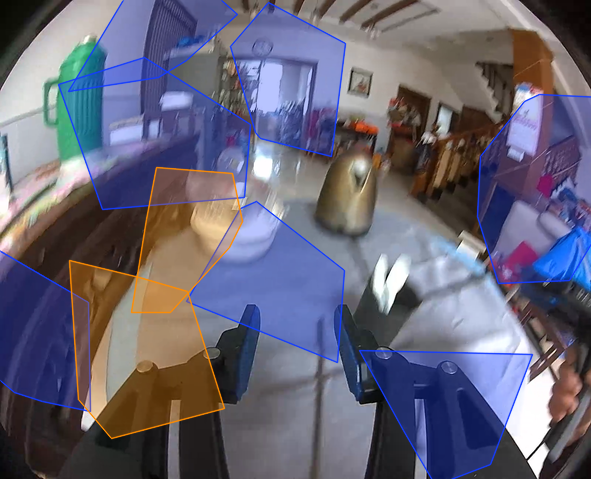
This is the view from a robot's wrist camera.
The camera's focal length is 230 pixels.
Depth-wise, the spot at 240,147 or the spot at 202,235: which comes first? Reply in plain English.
Of the spot at 240,147 and the spot at 202,235, the shallower in depth is the spot at 202,235.
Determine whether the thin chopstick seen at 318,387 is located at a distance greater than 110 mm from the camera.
Yes
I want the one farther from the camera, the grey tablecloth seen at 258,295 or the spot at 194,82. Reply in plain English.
Out of the grey tablecloth seen at 258,295 and the spot at 194,82, the one further from the camera is the spot at 194,82.
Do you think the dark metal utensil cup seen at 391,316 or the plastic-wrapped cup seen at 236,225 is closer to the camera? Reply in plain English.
Measured from the camera, the closer of the dark metal utensil cup seen at 391,316 and the plastic-wrapped cup seen at 236,225 is the dark metal utensil cup.
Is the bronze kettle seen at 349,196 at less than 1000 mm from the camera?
Yes
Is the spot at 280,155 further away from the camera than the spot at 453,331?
Yes
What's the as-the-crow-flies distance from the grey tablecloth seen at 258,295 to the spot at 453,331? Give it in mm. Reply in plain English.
Straight-line distance, the grey tablecloth seen at 258,295 to the spot at 453,331: 377 mm.
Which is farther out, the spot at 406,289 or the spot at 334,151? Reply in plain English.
For the spot at 406,289 versus the spot at 334,151, the deeper object is the spot at 334,151.
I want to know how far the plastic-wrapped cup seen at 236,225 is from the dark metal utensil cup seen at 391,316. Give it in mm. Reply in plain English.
A straight line from the plastic-wrapped cup seen at 236,225 to the dark metal utensil cup seen at 391,316 would be 281 mm long.
